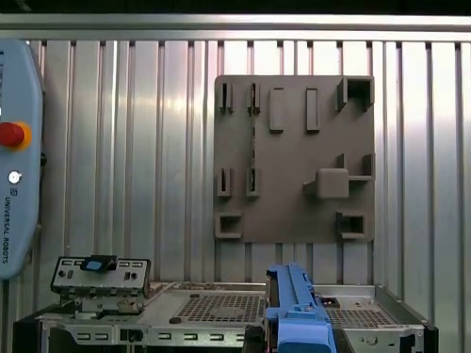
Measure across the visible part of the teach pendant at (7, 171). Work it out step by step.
True size: about 29.2 cm
Endpoints: (7, 40), (7, 279)
Size in pixels = 279 - 40 = 239 px
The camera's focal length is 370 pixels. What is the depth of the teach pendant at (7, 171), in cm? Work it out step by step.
Depth = focal length * true size / size in pixels = 370 * 29.2 / 239 = 45.2 cm
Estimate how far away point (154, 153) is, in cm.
48.9
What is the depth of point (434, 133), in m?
0.49
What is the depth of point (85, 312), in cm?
35.8
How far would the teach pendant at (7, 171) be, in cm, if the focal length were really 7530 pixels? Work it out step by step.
Depth = focal length * true size / size in pixels = 7530 * 29.2 / 239 = 920.0 cm
